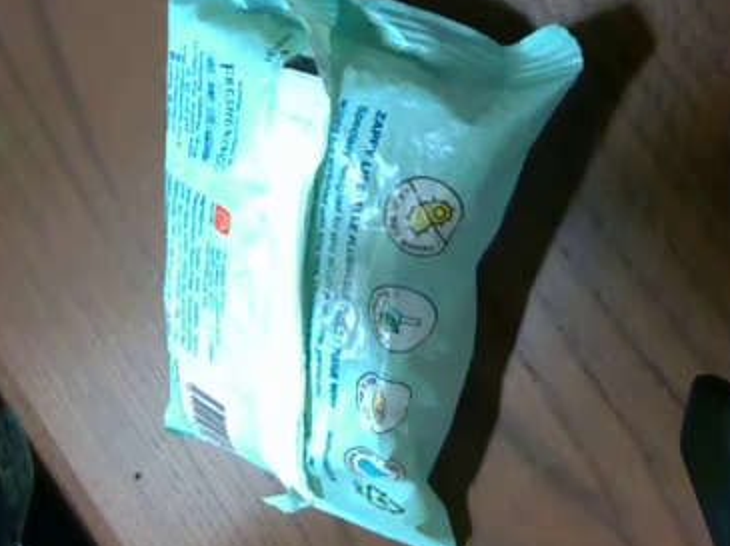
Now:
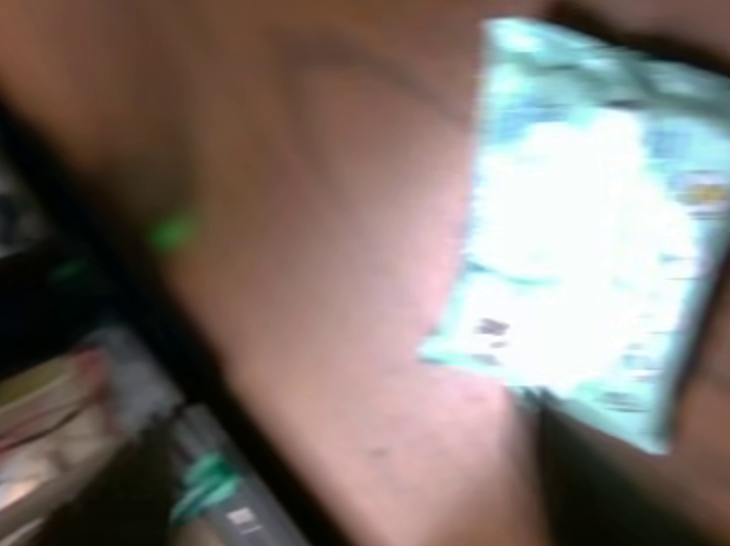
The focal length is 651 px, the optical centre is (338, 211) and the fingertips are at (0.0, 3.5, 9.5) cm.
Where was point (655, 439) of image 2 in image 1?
[434, 538]
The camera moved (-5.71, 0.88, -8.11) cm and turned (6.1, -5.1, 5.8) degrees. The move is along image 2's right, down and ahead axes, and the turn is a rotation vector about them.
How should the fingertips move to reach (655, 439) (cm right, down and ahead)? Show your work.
Same point in image 1: (434, 538)
Lens distortion: small
Corrected for the turn = (434, 538) rotated by (-6.1, 5.1, -5.8) degrees = (541, 622)
Parallax in y = 622 - 439 = 183 px
Pixels from centre = 622 - 211 = 411 px
Depth = (focal length * move down - pixels from centre * move ahead) / parallax = (651 * 0.88 - 411 * (-8.11)) / 183 = (572.88 - (-3333.21)) / 183 = 3906.09 / 183 = 21.3 cm
Right of the camera = (x - centre x) * depth / focal length = (655 - 338) * 21.3 / 651 = 10.4 cm
Down from the camera = (y - centre y) * depth / focal length = (439 - 211) * 21.3 / 651 = 7.5 cm
From the fingertips = (right, down, depth) - fingertips = (10.4, 7.5, 21.3) - (0.0, 3.5, 9.5) = (10.4, 4.0, 11.8) cm
If I closed now, would that point be between the fingertips? no
